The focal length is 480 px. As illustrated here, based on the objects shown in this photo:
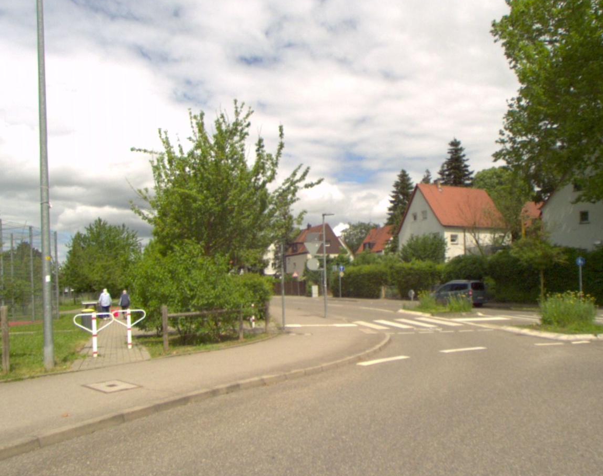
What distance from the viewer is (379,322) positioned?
2122cm

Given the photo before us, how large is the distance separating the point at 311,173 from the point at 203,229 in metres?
3.54

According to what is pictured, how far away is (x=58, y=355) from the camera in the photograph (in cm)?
1143

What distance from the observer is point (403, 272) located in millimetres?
41040

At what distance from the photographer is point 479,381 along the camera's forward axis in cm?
774

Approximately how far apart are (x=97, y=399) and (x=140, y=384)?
102 cm

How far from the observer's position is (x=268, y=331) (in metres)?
17.3

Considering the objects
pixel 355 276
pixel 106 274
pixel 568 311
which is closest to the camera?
pixel 568 311

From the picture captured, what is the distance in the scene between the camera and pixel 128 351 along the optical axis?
11.2 metres

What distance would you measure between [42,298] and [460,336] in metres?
11.7

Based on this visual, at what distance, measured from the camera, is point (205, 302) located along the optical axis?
11838mm

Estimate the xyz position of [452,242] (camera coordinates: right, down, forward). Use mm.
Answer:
(15328, 526, 47487)

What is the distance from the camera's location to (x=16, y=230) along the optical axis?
24656 millimetres

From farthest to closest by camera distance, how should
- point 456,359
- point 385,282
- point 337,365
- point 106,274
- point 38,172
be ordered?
point 106,274 > point 385,282 > point 456,359 > point 337,365 > point 38,172

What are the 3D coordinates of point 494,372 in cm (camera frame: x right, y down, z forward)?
(364, 251, 858)

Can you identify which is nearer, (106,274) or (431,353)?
(431,353)

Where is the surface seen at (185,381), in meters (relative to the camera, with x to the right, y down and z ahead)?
(-1.88, 2.38, 7.77)

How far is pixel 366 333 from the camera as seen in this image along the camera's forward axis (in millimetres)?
16613

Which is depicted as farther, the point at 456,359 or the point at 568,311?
the point at 568,311

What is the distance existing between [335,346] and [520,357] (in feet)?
14.2

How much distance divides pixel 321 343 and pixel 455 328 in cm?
700

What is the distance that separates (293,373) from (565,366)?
17.5ft

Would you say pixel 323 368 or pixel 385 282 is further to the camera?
pixel 385 282
